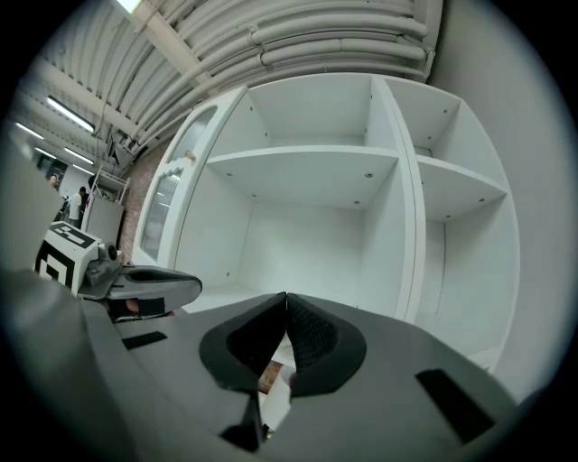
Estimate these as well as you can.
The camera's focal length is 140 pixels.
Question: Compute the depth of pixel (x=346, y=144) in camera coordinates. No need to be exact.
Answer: 0.43 meters

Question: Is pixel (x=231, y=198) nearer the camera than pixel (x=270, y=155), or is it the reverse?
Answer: Pixel (x=270, y=155)

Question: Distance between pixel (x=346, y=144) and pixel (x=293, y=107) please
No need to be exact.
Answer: 0.23 meters

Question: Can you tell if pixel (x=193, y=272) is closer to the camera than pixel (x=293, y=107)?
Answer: Yep

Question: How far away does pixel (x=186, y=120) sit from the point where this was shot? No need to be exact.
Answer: 0.39 meters

